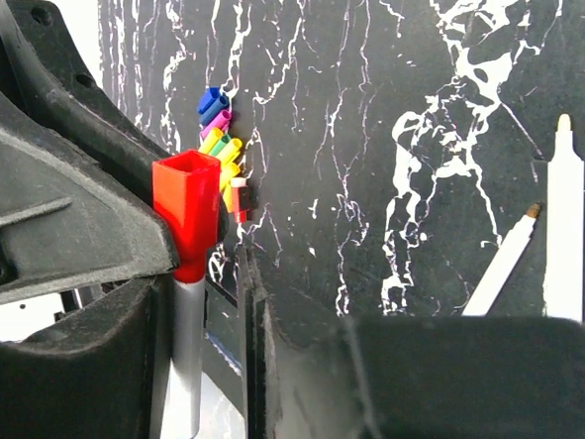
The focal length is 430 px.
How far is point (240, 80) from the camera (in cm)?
38.4
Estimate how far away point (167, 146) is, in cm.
52.4
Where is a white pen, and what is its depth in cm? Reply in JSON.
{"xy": [565, 168], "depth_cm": 18.7}
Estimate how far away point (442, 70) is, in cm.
23.2
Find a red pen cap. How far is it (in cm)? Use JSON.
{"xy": [186, 173], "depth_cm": 9.9}
